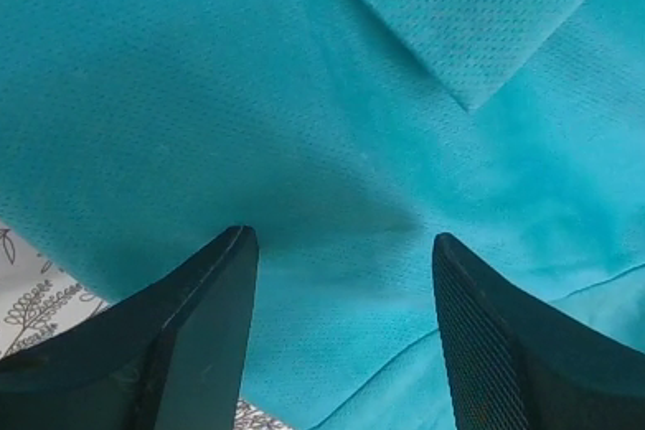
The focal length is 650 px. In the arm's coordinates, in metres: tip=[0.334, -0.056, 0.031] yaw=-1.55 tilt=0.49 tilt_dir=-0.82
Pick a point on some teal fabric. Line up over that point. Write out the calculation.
Teal fabric: at (550, 15)
Spot straight below the gripper: (320, 212)
Offset right in the picture ≈ 0.045 m
Offset up in the picture ≈ 0.050 m
Picture right, in the arm's axes = (cos(yaw), sin(yaw)) = (cos(-1.55), sin(-1.55)) = (0.021, -1.000)
Picture up, in the arm's axes = (-sin(yaw), cos(yaw)) = (1.000, 0.021)
Move = offset right × picture right + offset up × picture up = 0.045 × (0.021, -1.000) + 0.050 × (1.000, 0.021) = (0.051, -0.044) m
New position = tip + move = (0.334, -0.056) + (0.051, -0.044) = (0.385, -0.100) m
Length of the move = √(0.051² + (-0.044)²) = 0.067 m
Already lined up (within 0.02 m)? 0.067 ≥ 0.02, so no
